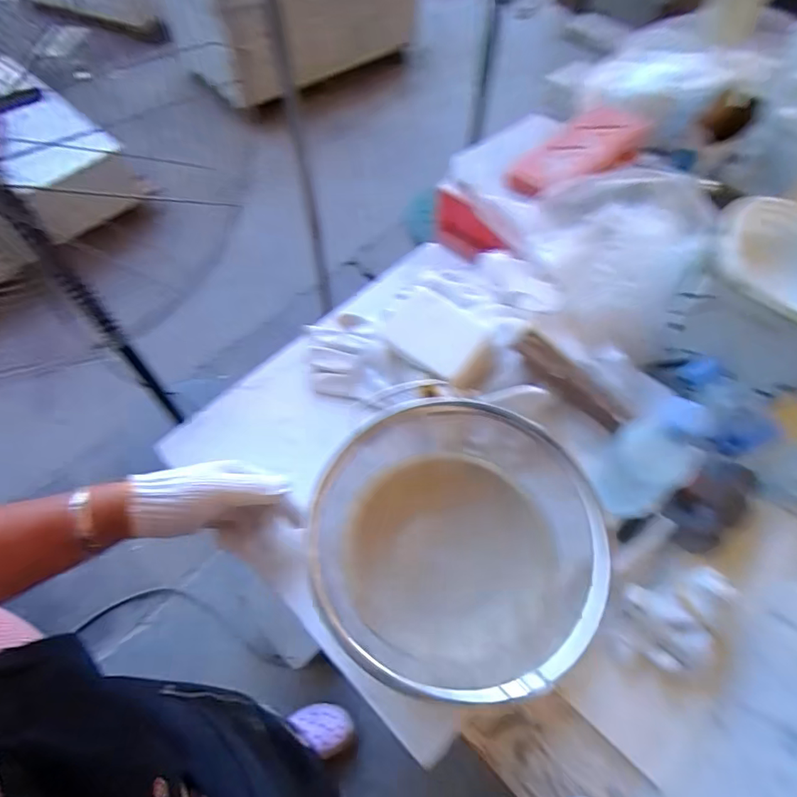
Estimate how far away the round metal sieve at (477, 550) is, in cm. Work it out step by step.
Edge pixels: (461, 397), (461, 705)
Real size ≈ 27.4 cm
Size in the image = 705 - 397 = 308 px
Focal length ≈ 500 px
Distance = focal length × real size / size in the image = 500 × 27.4 / 308 = 44.5 cm
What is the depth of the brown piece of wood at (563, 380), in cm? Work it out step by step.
Edge pixels: (517, 338), (618, 428)
Real size ≈ 14.5 cm
Size in the image = √((618 - 517)² + (428 - 338)²) = 135 px
Distance = focal length × real size / size in the image = 500 × 14.5 / 135 = 53.7 cm
